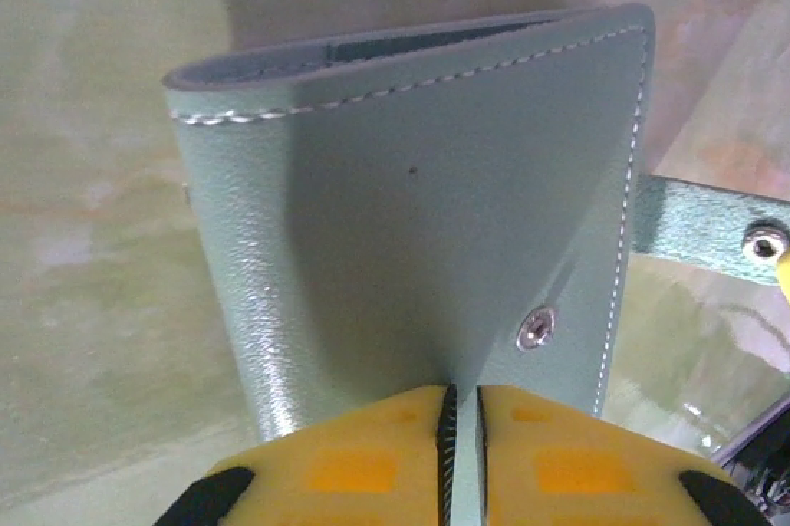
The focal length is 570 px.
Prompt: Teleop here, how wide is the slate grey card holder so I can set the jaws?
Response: To fit around the slate grey card holder, the fingers should spread 2.1 in.

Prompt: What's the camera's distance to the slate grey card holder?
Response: As far as I can tell, the slate grey card holder is 2.8 in from the camera.

